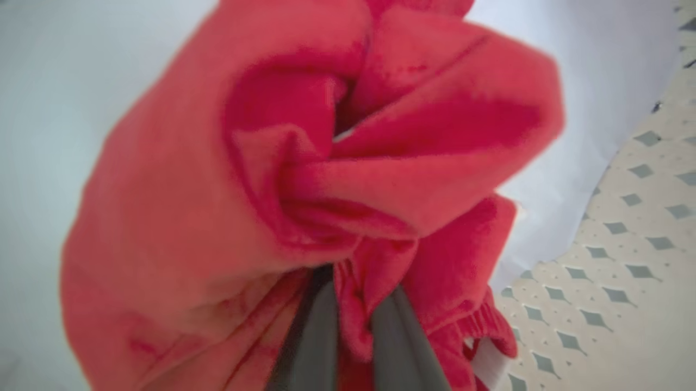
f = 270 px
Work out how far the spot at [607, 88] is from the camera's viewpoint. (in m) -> Depth: 0.214 m.
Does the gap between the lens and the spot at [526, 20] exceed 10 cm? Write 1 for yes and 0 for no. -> 1
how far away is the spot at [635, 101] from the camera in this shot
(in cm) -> Maybe 22.6 cm.
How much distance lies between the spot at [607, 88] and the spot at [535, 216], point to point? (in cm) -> Looks like 12.4 cm.
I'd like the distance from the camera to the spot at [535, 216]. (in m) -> I'd estimate 0.241 m.
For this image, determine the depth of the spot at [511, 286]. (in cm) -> Roughly 27.0 cm.
